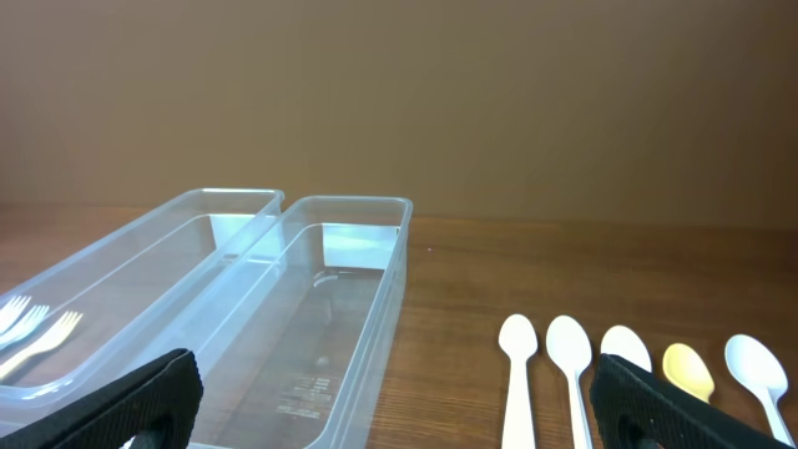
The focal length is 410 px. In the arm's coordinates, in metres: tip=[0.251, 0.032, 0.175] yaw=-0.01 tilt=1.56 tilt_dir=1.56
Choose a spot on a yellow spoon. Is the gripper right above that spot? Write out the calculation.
Yellow spoon: pixel (686, 369)
Going straight down, the gripper lands: below the picture
Error right in the picture ≈ 0.227 m
Error up in the picture ≈ 0.173 m
Picture right, in the arm's axes = (cos(yaw), sin(yaw)) = (cos(-0.01), sin(-0.01)) = (1.000, -0.010)
Picture up, in the arm's axes = (-sin(yaw), cos(yaw)) = (0.010, 1.000)
Move = error right × picture right + error up × picture up = 0.227 × (1.000, -0.010) + 0.173 × (0.010, 1.000) = (0.229, 0.171) m
Target = tip + move = (0.251, 0.032) + (0.229, 0.171) = (0.480, 0.203) m
Distance to move = √(0.229² + 0.171²) = 0.286 m
Lined up (within 0.02 m)? 0.286 ≥ 0.02, so no
